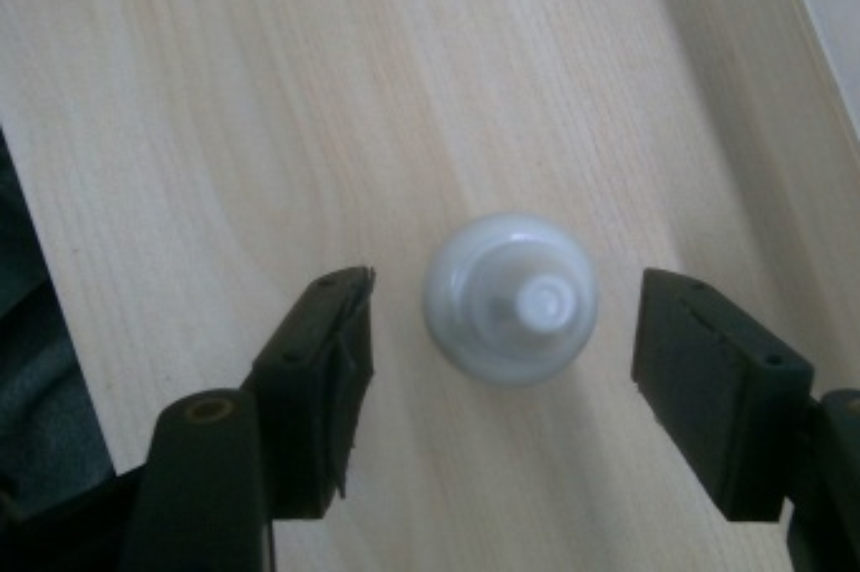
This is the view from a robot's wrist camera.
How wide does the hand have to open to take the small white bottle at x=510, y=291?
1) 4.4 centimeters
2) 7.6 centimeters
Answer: 1
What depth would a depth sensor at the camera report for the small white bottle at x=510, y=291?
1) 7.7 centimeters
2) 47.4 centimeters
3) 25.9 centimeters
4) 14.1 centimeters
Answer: 4
